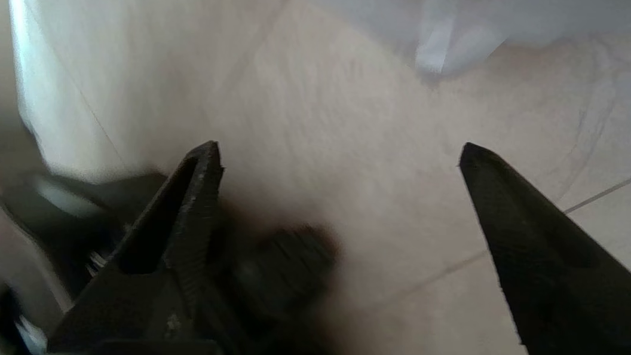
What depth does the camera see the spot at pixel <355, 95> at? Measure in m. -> 0.354 meters
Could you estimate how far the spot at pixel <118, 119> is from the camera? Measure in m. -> 0.621 meters
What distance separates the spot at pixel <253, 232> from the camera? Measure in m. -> 0.492 meters
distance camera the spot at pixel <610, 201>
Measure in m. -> 0.259 meters
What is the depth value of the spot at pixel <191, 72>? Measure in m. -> 0.481 meters
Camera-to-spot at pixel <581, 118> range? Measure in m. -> 0.256 meters
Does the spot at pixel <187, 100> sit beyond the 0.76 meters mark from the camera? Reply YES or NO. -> NO
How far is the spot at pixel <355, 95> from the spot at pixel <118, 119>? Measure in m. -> 0.451 meters
